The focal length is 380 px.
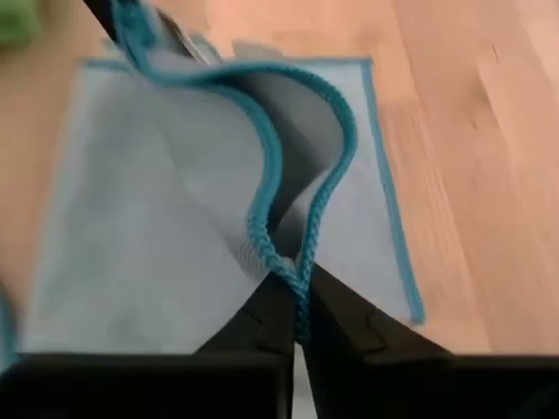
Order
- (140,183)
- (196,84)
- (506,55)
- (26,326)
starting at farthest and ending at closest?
(506,55)
(140,183)
(26,326)
(196,84)

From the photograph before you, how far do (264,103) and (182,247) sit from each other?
0.10m

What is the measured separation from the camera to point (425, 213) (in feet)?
0.71

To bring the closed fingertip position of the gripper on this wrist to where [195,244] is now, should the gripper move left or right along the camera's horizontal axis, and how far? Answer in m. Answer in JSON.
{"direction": "left", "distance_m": 0.048}

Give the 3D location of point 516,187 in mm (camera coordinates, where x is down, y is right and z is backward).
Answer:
(-13, 139, -229)

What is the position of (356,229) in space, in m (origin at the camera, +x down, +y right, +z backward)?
(0.011, 0.042, -0.208)

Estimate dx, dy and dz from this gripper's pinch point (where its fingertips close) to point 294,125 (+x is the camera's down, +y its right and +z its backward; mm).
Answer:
(-46, 1, -12)

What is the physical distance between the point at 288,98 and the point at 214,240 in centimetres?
10.0

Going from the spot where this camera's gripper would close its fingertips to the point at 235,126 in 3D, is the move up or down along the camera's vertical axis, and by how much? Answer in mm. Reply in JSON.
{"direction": "up", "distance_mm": 48}

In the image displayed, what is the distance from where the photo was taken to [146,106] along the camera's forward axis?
0.23 meters

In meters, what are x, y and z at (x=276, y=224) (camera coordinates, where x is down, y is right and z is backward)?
(0.004, -0.001, -0.108)

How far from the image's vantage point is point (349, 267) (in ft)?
0.65

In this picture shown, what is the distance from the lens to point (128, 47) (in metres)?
0.13

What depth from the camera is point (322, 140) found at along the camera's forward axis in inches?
4.70

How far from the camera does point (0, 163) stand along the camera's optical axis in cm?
20.7

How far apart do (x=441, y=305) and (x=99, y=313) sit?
0.17 meters

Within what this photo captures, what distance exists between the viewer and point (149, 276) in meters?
0.19

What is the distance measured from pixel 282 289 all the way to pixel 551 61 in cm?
29.7

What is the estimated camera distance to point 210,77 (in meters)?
0.12

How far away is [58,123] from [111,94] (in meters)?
0.04

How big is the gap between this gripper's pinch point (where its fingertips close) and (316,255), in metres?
0.09

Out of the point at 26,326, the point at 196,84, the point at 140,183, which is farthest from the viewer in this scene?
the point at 140,183

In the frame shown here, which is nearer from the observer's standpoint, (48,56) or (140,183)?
(140,183)

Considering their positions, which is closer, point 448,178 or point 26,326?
point 26,326

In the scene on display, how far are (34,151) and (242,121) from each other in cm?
15.7

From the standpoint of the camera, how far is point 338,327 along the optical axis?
6.8cm
